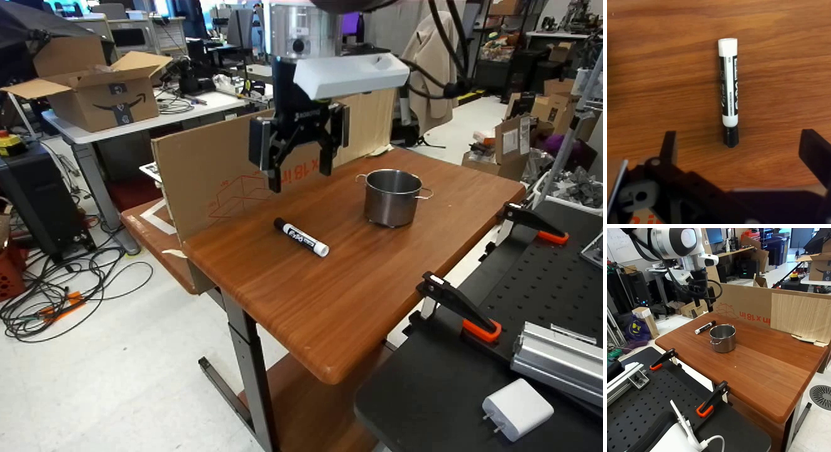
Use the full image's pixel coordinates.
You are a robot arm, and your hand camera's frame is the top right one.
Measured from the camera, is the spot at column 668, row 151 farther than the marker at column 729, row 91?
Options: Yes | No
No
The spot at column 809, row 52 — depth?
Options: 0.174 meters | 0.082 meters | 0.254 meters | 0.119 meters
0.254 meters
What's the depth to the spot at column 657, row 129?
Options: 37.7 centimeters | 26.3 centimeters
26.3 centimeters
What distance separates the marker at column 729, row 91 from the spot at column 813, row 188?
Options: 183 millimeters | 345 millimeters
183 millimeters
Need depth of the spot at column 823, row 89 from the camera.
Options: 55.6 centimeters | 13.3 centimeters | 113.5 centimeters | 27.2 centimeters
27.2 centimeters
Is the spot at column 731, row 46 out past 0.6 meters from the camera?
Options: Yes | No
No
